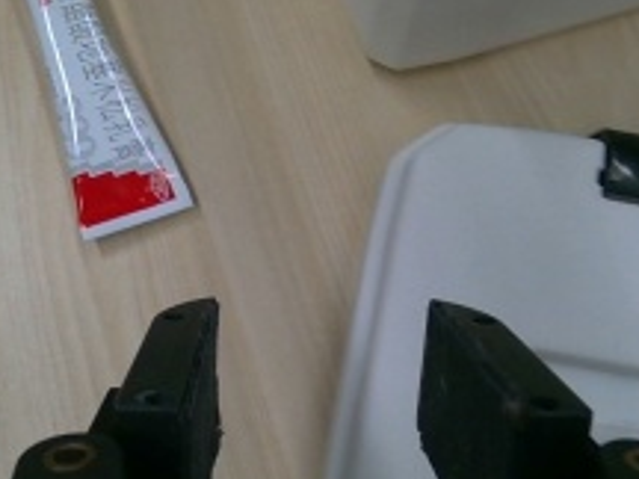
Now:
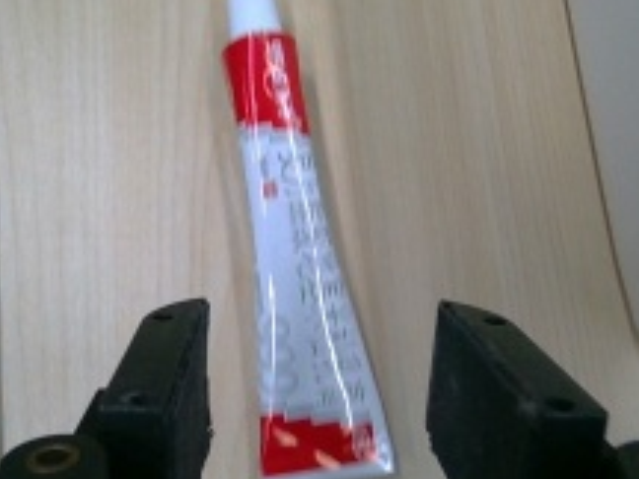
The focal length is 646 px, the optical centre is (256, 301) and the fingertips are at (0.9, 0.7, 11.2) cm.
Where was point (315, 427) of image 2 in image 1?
[117, 178]
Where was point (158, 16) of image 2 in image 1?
out of view
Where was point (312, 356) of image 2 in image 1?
[103, 121]
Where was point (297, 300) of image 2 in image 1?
[82, 79]
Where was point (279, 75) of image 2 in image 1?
out of view
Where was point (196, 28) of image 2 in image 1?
out of view
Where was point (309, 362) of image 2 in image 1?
[101, 126]
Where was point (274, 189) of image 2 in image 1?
out of view
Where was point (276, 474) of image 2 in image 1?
[96, 224]
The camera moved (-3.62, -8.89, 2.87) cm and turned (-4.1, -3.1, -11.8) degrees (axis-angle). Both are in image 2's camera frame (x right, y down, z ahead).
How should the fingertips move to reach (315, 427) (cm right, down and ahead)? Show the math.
Same point in image 1: (117, 178)
Lens distortion: small
Corrected for the turn = (117, 178) rotated by (4.1, 3.1, 11.8) degrees = (184, 108)
Shift in y = 108 - 427 = -319 px
Pixels from centre = 108 - 301 = -193 px
Depth = (focal length * move down - pixels from centre * move ahead) / shift = (646 * (-8.89) - (-193) * 2.87) / (-319) = (-5742.94 - (-553.91)) / (-319) = -5189.03 / (-319) = 16.3 cm
Right of the camera = (x - centre x) * depth / focal length = (315 - 256) * 16.3 / 646 = 1.5 cm
Down from the camera = (y - centre y) * depth / focal length = (427 - 301) * 16.3 / 646 = 3.2 cm
Offset = (right, down, depth) - fingertips = (1.5, 3.2, 16.3) - (0.9, 0.7, 11.2) = (0.6, 2.5, 5.1) cm
Would closing now pinch that exact spot? no
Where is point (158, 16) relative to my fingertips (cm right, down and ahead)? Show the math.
Same point in image 1: out of view, so can't triangulate
Depth: about 19.4 cm
Right of the camera = (x - centre x) * depth / focal length = (158 - 256) * 19.4 / 646 = -2.9 cm
Down from the camera = (y - centre y) * depth / focal length = (16 - 301) * 19.4 / 646 = -8.6 cm
Offset = (right, down, depth) - fingertips = (-2.9, -8.6, 19.4) - (0.9, 0.7, 11.2) = (-3.8, -9.3, 8.2) cm
Would closing now pinch that exact spot? no
